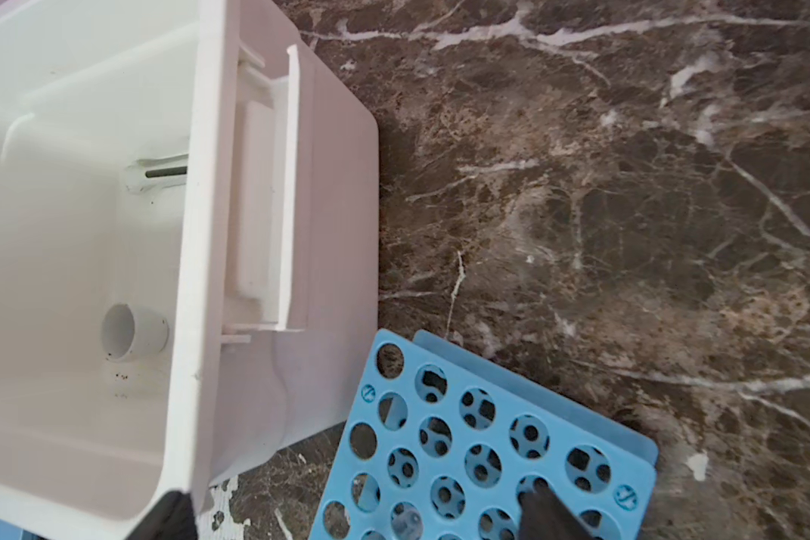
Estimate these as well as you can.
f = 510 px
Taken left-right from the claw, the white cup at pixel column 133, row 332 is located 6.4 in left.
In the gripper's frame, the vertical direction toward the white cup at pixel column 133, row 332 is down.
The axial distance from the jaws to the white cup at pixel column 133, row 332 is 10.0 in.
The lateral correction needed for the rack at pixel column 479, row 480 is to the right.
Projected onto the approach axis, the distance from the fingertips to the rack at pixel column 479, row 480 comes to 3.6 in.
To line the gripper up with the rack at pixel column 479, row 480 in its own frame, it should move 2.3 in right and 4.2 in down.
